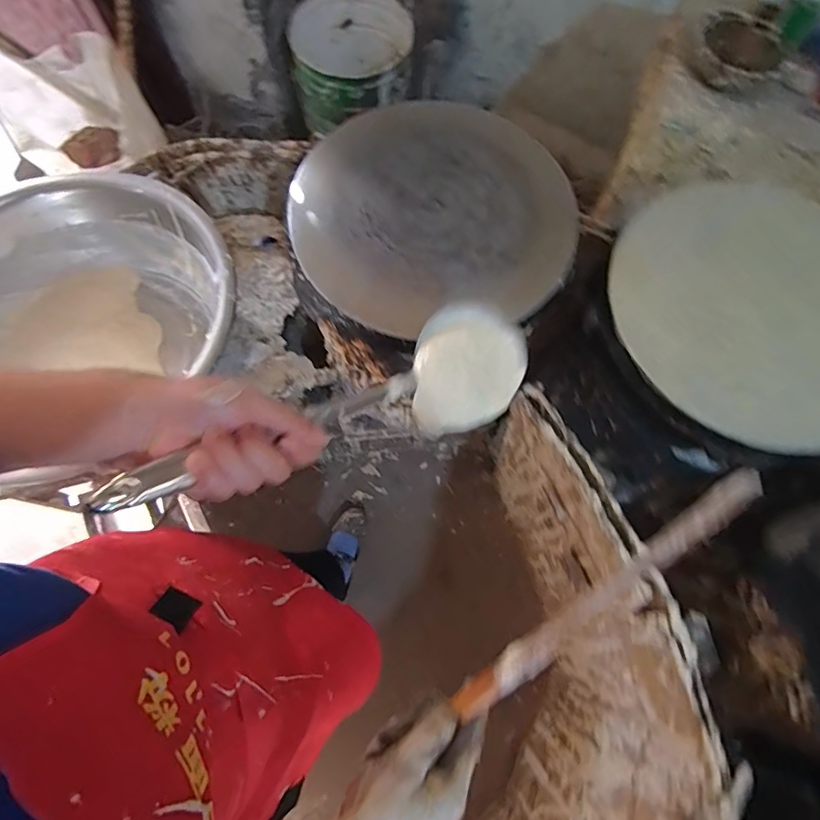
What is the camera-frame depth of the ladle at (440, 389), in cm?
38.4
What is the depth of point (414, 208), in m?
0.642
